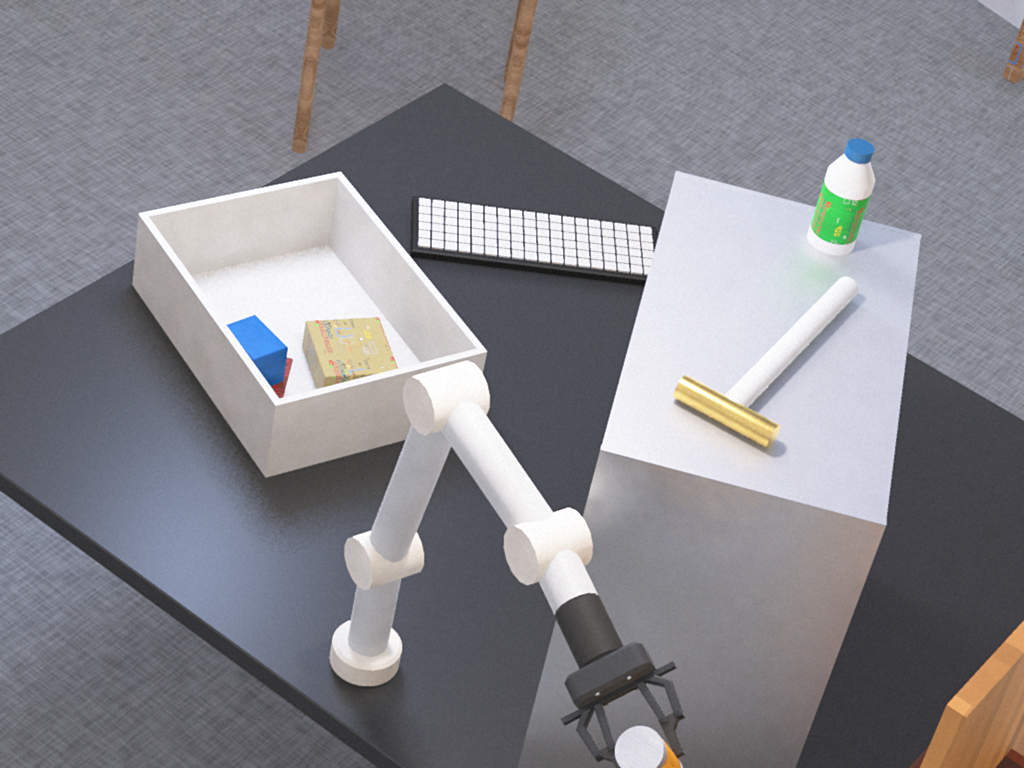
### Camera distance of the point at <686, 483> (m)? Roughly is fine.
2.4 metres.

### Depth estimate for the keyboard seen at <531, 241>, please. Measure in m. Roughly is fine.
3.4 metres.

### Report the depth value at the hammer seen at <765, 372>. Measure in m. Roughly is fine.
2.5 metres.

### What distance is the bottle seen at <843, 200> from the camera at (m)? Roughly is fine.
2.6 metres.

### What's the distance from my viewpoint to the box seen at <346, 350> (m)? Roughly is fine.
3.1 metres.

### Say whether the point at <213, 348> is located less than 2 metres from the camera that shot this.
No.

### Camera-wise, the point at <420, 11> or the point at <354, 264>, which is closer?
The point at <354, 264>.

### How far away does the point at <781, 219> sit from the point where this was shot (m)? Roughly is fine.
2.7 metres.

